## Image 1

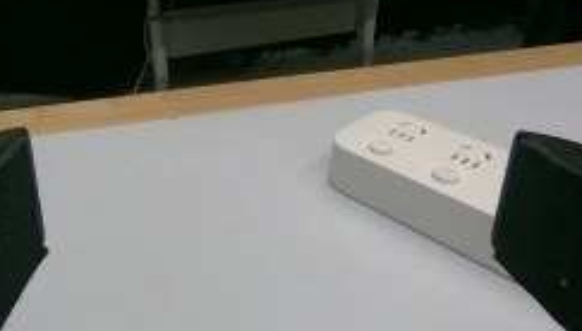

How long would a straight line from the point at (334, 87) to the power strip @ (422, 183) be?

25.3 cm.

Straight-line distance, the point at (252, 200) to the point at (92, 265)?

10.6 cm.

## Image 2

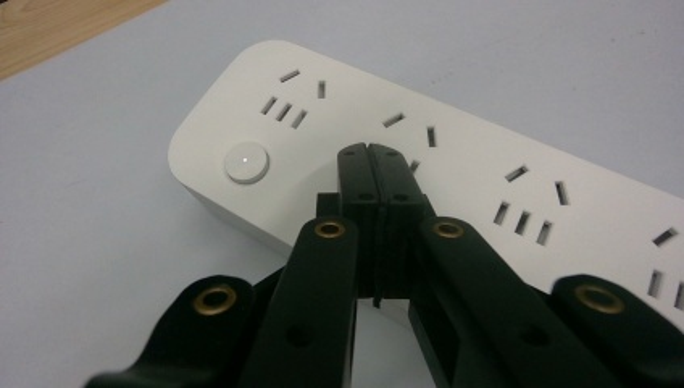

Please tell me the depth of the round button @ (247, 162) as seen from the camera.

11.9 cm.

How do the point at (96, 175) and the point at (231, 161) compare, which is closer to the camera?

The point at (231, 161).

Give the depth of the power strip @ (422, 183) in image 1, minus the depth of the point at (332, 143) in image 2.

17.7 cm.

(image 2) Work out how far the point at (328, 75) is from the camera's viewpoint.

13.3 cm.

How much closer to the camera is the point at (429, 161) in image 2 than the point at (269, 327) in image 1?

12.7 cm.

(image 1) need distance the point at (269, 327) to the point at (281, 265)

4.4 cm.

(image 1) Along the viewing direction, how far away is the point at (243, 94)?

51.3 cm.

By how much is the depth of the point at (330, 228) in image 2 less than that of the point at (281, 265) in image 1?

20.1 cm.

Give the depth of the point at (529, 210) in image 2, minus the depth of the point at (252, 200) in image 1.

-22.2 cm.

